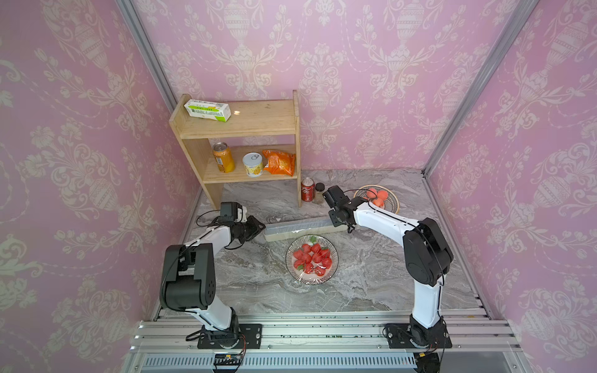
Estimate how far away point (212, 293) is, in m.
0.498
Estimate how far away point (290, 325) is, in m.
0.789
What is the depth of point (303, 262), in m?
0.865
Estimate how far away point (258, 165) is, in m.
0.881
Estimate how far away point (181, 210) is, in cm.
105.2
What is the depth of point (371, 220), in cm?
62.9
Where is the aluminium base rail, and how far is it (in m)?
(362, 338), 0.766 m
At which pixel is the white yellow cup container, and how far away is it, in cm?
(253, 163), 88.0 cm
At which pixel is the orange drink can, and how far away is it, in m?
(224, 156), 0.855 m
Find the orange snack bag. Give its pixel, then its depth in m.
(278, 163), 0.898 m
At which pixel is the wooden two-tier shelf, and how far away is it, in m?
(194, 133), 0.745 m
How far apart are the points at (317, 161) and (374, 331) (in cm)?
79.1
